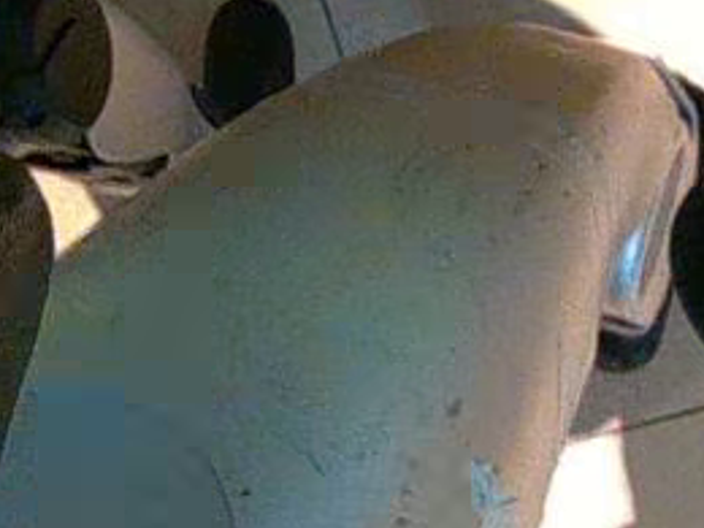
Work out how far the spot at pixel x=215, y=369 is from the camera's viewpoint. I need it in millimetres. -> ~139 mm
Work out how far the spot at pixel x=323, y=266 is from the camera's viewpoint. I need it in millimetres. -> ~152 mm
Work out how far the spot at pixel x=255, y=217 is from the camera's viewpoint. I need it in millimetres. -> ~159 mm
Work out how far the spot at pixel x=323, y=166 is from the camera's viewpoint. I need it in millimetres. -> ~172 mm
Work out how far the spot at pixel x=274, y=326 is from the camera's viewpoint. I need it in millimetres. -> ~144 mm
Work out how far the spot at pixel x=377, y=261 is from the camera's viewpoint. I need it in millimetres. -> ~155 mm
